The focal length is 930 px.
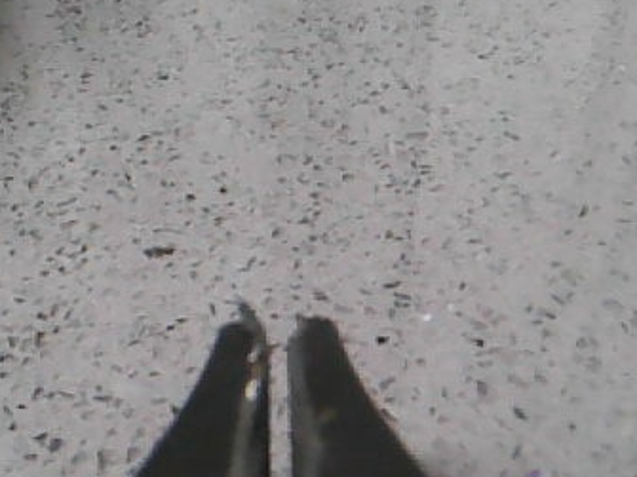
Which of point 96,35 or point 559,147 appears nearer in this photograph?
point 559,147

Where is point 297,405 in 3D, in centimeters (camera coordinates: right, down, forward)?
(-0.2, 1.7, 9.5)

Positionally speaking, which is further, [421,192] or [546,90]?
[546,90]

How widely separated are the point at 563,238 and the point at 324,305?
0.053 metres

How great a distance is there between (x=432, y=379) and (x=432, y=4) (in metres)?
0.136

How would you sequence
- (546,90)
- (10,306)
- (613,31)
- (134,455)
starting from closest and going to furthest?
1. (134,455)
2. (10,306)
3. (546,90)
4. (613,31)

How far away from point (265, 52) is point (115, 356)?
0.354 feet

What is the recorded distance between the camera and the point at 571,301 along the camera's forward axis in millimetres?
185

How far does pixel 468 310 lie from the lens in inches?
7.22

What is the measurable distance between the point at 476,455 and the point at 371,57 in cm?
12.2

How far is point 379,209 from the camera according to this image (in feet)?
0.669

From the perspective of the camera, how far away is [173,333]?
0.178 m

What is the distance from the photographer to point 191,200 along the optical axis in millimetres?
205

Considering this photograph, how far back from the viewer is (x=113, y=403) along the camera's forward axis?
0.545ft

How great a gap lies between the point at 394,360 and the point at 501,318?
23 mm

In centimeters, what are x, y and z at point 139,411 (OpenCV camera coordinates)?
(-3.1, 3.0, 16.5)

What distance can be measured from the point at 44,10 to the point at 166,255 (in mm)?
113

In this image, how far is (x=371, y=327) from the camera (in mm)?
180

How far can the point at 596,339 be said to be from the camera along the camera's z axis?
179 millimetres

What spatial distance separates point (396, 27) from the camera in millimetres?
260

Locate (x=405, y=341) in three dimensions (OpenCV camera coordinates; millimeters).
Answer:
(16, 19, 178)

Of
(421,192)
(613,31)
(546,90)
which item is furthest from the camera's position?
(613,31)

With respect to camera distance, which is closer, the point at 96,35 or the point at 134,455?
the point at 134,455
